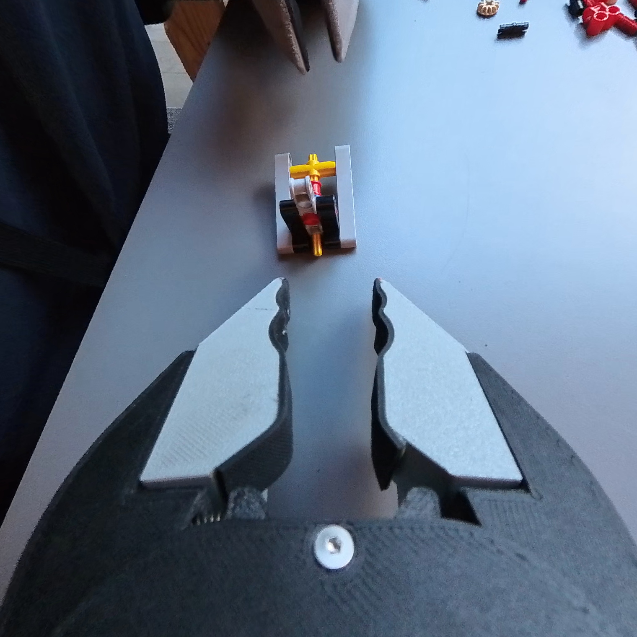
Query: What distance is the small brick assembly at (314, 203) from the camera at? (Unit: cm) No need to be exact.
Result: Close to 14 cm.
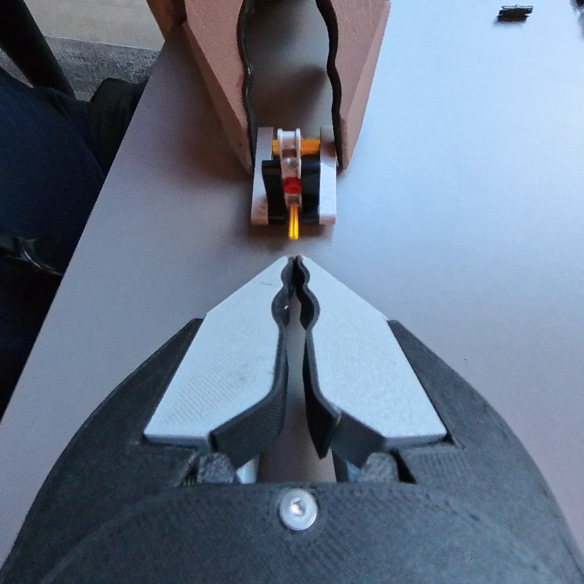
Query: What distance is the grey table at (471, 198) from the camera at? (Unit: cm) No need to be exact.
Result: Close to 16 cm.
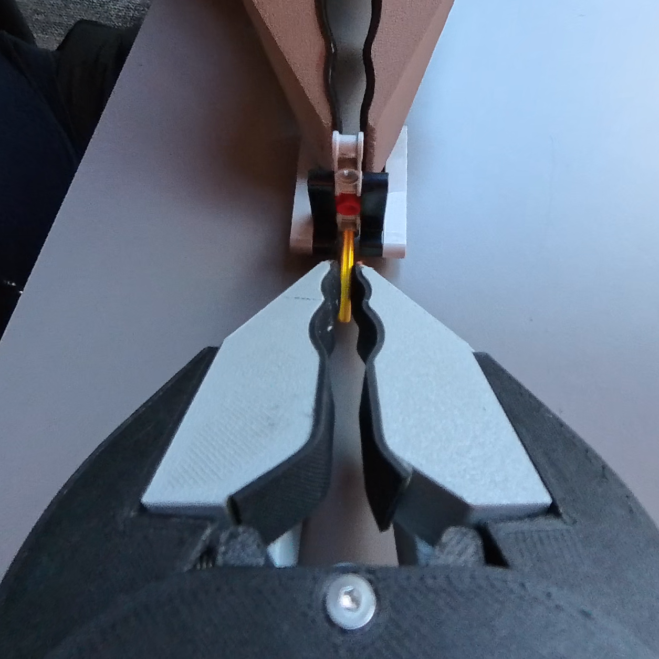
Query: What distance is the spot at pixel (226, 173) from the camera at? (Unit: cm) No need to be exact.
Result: Close to 17 cm.
